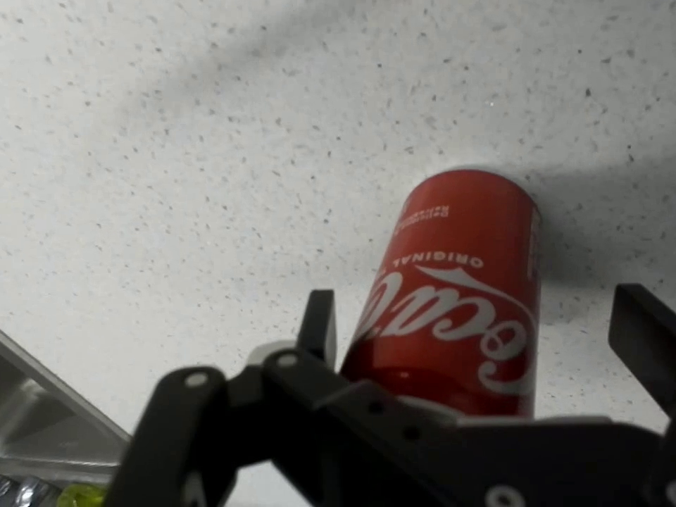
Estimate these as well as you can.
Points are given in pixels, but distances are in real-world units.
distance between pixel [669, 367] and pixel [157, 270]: 262 millimetres
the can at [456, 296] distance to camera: 143 millimetres
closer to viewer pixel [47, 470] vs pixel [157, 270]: pixel [157, 270]
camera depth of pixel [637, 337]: 140 millimetres
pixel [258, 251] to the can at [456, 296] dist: 143 millimetres
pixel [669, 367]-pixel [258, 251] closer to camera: pixel [669, 367]
